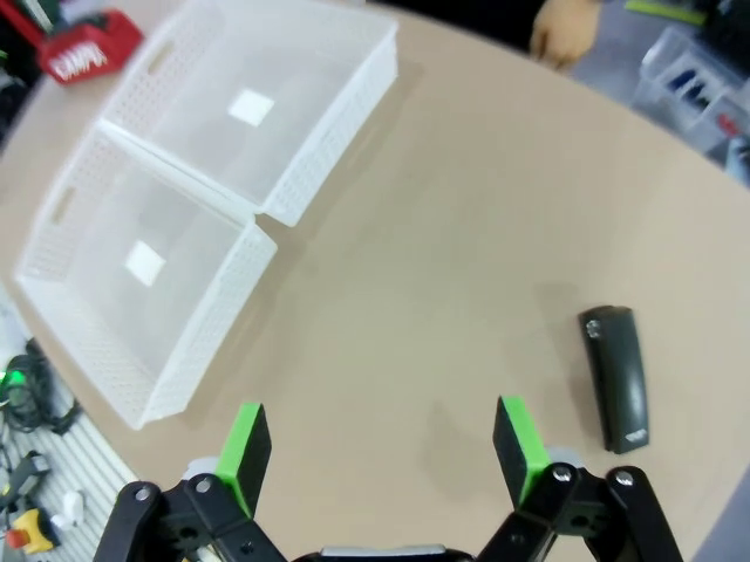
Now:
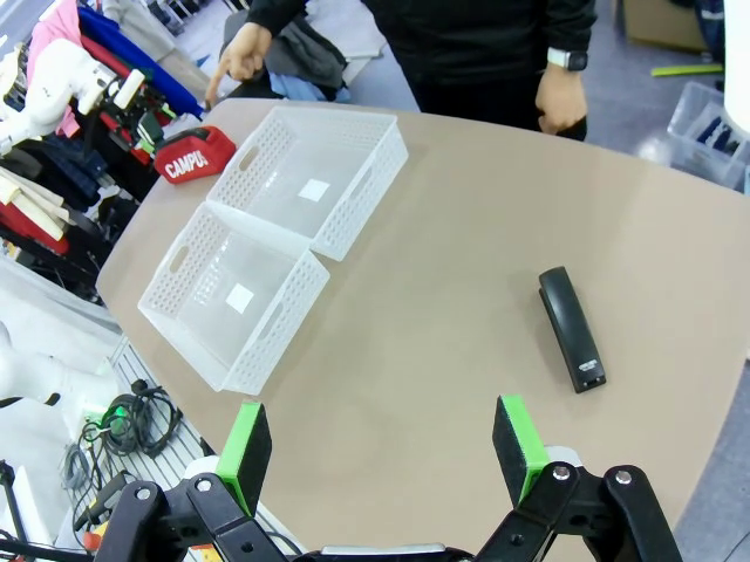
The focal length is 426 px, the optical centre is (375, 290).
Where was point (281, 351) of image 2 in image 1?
[212, 354]
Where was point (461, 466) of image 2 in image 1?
[465, 526]
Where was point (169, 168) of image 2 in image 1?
[58, 65]
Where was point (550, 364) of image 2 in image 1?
[581, 413]
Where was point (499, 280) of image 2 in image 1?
[527, 290]
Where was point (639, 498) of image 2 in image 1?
on the gripper
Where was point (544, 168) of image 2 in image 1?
[589, 136]
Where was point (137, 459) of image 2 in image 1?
[44, 437]
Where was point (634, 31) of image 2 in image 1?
out of view
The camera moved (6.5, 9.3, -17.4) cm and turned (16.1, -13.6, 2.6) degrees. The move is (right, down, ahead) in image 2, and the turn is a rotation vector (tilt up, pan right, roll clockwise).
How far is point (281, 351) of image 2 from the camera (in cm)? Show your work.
Match in image 1: (212, 354)
Lens distortion: too large to triangulate
Depth ~ 55.0 cm
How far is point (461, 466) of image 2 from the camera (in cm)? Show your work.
Match in image 1: (465, 526)
Lens distortion: too large to triangulate
Depth ~ 39.5 cm
